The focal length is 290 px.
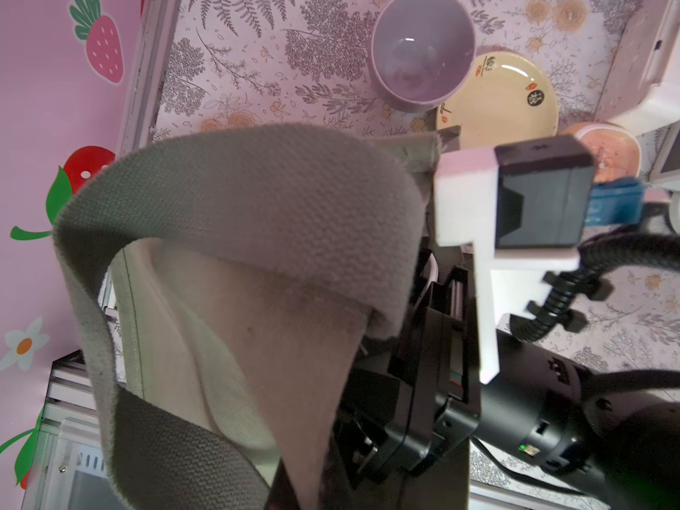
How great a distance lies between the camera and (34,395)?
343mm

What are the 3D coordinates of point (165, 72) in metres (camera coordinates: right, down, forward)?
(-0.234, -0.229, 0.370)

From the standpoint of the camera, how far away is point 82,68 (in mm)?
334

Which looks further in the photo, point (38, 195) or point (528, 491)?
point (528, 491)

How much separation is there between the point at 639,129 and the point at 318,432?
514 mm

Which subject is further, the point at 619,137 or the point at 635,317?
the point at 635,317

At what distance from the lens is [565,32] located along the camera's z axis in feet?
1.339

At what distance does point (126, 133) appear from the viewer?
37.0 cm

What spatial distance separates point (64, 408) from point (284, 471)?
1.674 ft

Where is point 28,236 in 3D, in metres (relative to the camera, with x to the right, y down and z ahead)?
(-0.368, -0.021, 0.304)

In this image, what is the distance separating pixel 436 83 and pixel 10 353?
2.017 feet

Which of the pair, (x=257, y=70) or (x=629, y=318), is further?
(x=629, y=318)

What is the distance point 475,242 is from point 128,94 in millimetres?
467

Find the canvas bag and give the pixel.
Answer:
(246,199)

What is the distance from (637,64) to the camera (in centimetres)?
36.7

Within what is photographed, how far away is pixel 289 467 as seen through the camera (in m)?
0.069

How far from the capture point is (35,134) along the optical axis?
29.5cm

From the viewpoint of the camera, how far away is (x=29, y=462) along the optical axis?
35.2 cm
